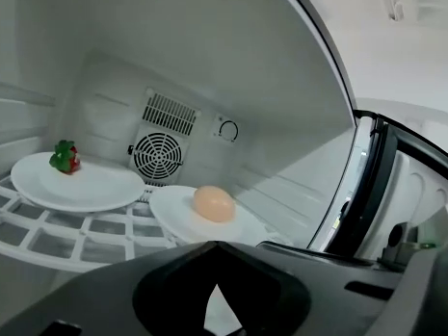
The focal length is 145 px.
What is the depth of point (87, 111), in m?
0.163
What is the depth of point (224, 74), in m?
0.158
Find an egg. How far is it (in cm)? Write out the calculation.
Pixel: (213, 203)
Endpoints: (193, 204), (234, 204)
Apparent size = 234 - 193 = 41 px
True size: about 5.0 cm
Depth = focal length * true size / apparent size = 145 * 5.0 / 41 = 17.7 cm
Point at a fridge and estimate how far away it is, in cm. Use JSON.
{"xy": [197, 43], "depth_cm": 11.3}
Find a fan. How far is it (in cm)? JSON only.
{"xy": [158, 156], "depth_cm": 22.7}
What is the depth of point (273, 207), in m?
0.233
